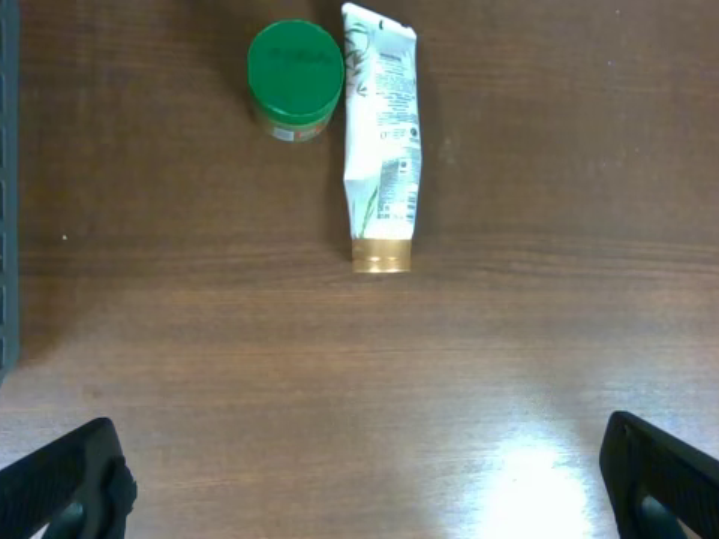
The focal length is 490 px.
Suppose the image is a map with north at the top. Is the tube north of the green-lidded jar?
A) yes
B) no
Answer: B) no
When the gripper slides sideways to push the green-lidded jar, which side of the gripper trails, left or right, from the camera's view?
A) right
B) left
Answer: A) right
